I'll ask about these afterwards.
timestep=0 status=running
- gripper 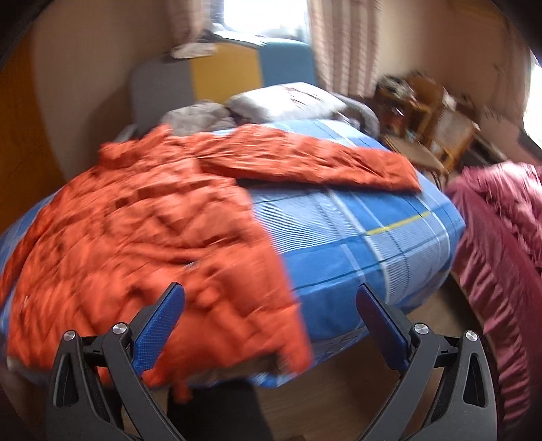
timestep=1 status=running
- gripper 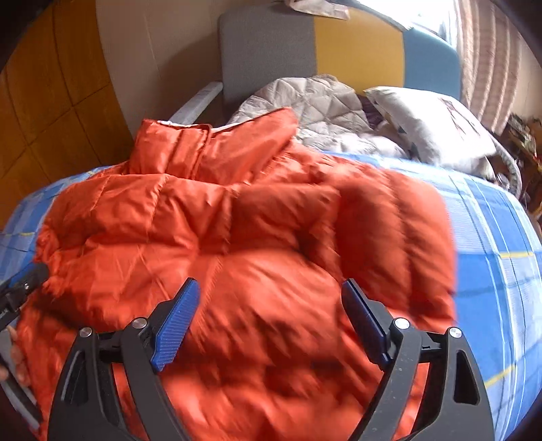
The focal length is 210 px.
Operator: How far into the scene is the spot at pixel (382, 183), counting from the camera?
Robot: 14.0 centimeters from the camera.
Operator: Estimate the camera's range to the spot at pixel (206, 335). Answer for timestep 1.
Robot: Depth: 10.8 centimeters.
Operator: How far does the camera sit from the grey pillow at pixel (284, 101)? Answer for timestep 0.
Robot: 74.0 centimeters, roughly.
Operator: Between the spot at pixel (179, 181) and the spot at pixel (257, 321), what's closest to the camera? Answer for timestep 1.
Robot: The spot at pixel (257, 321), I think.
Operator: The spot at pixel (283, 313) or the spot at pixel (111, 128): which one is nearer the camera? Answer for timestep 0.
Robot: The spot at pixel (283, 313) sits closer.
